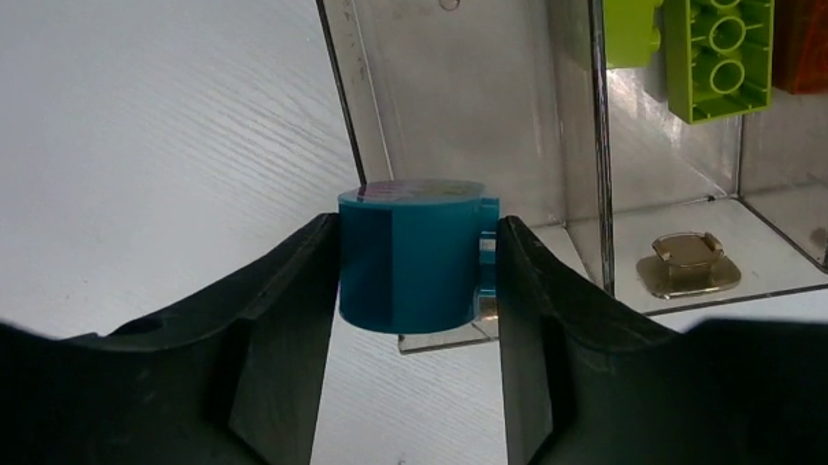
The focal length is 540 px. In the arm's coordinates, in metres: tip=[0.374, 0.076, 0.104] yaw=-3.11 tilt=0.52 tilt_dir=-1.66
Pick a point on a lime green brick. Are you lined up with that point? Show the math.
Lime green brick: at (719, 8)
Going straight down, the gripper lands at: (412, 228)
Error right in the image: about 0.114 m
Error up in the image: about 0.055 m
Image right, in the arm's axes = (cos(yaw), sin(yaw)) = (cos(-3.11), sin(-3.11)) = (-1.000, -0.032)
Image up, in the arm's axes = (-sin(yaw), cos(yaw)) = (0.032, -1.000)
Move = error right * image right + error up * image up = 0.114 * (-1.000, -0.032) + 0.055 * (0.032, -1.000) = (-0.112, -0.059) m
Target = tip + move = (0.374, 0.076) + (-0.112, -0.059) = (0.262, 0.017) m
Length of the move = sqrt((-0.112)^2 + (-0.059)^2) = 0.127 m
Lined up (within 0.02 m)? 0.127 >= 0.02, so no
